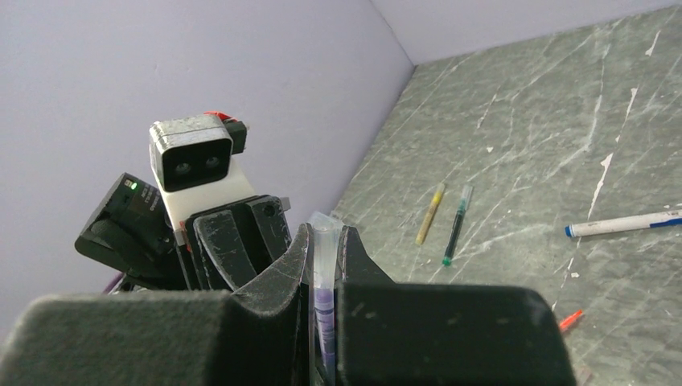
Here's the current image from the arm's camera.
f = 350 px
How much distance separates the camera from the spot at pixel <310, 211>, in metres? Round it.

Approximately 0.81 m

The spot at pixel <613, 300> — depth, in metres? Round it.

Approximately 0.37 m

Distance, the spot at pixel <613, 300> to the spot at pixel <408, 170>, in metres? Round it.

Approximately 0.41 m

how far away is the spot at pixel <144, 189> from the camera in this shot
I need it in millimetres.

Approximately 268 mm

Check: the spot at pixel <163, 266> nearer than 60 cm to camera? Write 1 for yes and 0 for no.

1

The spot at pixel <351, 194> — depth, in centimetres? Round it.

Approximately 81 cm

